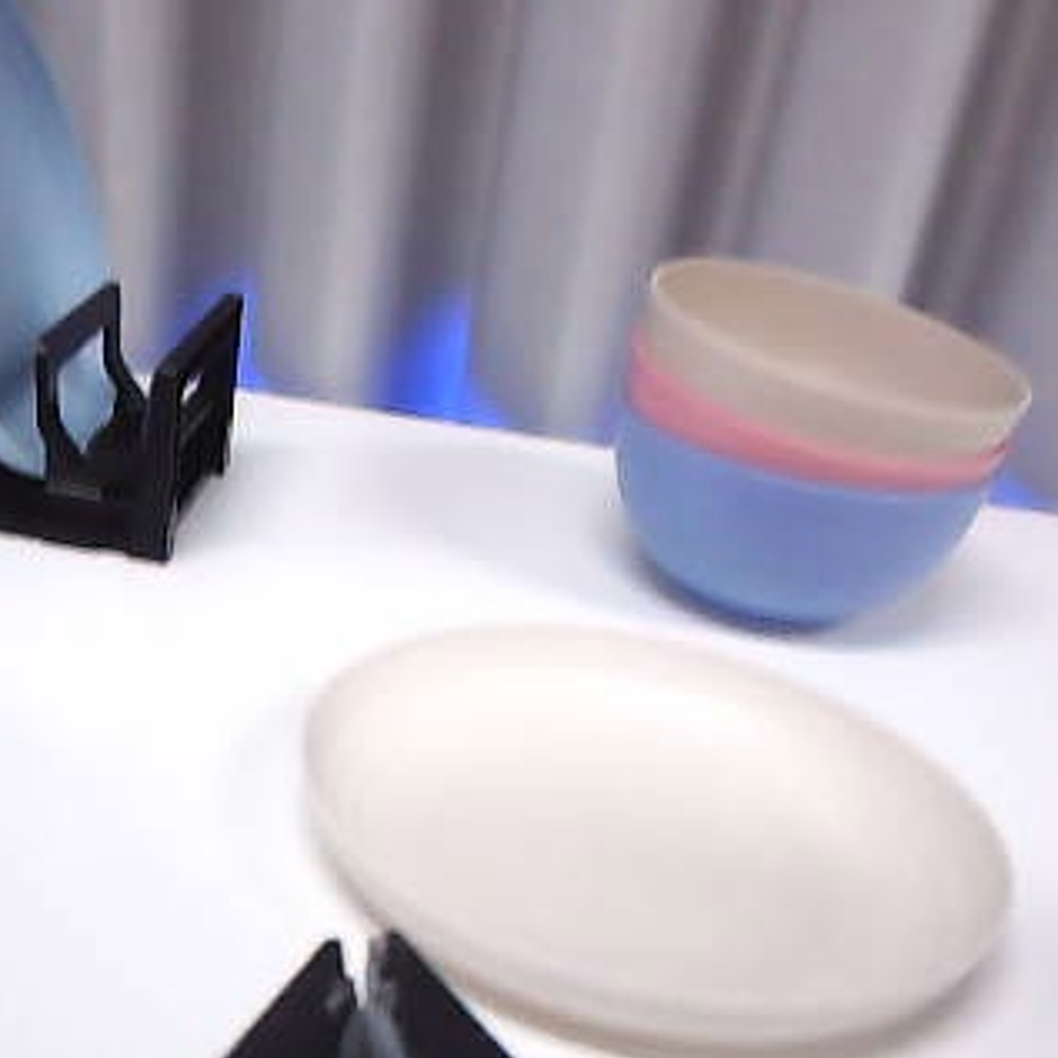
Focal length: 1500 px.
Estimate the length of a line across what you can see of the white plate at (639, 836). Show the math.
Actual size ≈ 19.0 cm
Edges: (307, 729), (981, 954)
Size in the image = √((981 - 307)² + (954 - 729)²) = 711 px
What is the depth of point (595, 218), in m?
0.712
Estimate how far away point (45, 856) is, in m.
0.406
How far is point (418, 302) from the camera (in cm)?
76.9
